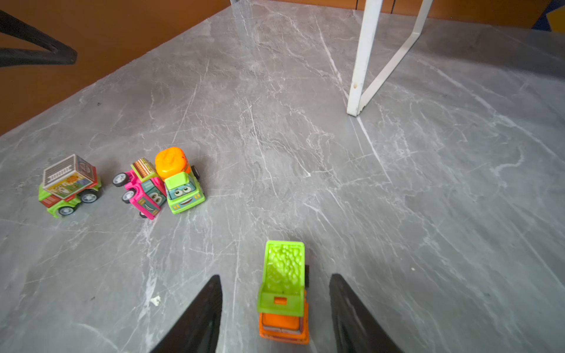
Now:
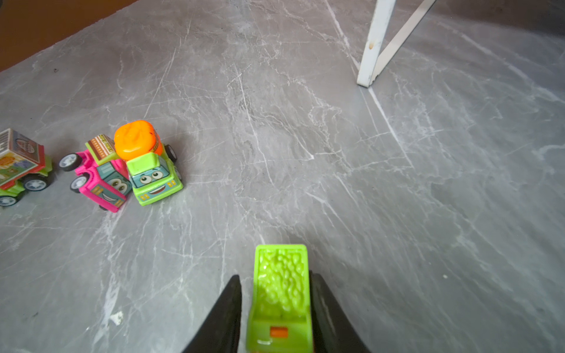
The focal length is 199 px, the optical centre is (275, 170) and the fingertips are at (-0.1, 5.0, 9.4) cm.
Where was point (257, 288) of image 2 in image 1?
[266, 272]
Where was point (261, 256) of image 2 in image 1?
[270, 249]
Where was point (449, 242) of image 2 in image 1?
[418, 242]
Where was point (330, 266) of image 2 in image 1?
[322, 261]
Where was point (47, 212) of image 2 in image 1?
[97, 219]
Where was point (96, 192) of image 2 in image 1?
[141, 203]
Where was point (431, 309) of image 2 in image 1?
[400, 294]
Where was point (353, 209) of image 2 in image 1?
[341, 216]
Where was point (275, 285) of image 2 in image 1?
[279, 270]
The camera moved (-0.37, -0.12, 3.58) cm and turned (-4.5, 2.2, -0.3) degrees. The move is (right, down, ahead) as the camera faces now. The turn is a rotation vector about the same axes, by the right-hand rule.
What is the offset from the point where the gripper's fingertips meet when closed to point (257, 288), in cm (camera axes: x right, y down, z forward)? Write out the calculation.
Same point in image 1: (266, 272)
Lens distortion: small
Corrected for the turn = (266, 272) rotated by (4.5, -2.2, 0.3) degrees = (258, 253)
Disparity in y = 253 − 288 = -35 px
Pixels from centre = 253 − 170 = 83 px
Depth = (focal length × move down − pixels from centre × move ahead) ÷ disparity = (199 × (-0.12) − 83 × 3.58) ÷ (-35) = (-23.88 − 297.14) ÷ (-35) = -321.02 ÷ (-35) = 9.2 cm
Right of the camera ≈ -0.8 cm
Down from the camera ≈ 5.1 cm
From the fingertips = (right, down, depth) − fingertips = (-0.8, 5.1, 9.2) − (-0.1, 5.0, 9.4) = (-0.7, 0.1, -0.2) cm
Would closing now pinch that exact spot? yes
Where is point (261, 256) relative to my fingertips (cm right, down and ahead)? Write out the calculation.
Same point in image 1: (270, 249)
Lens distortion: small, but non-square pixels can throw off triangulation
Depth by eye ≈ 9.4 cm
Right of the camera ≈ -0.7 cm
Down from the camera ≈ 3.8 cm
From the fingertips = (right, down, depth) − fingertips = (-0.7, 3.8, 9.4) − (-0.1, 5.0, 9.4) = (-0.6, -1.2, 0.0) cm
Would closing now pinch that exact spot? maybe
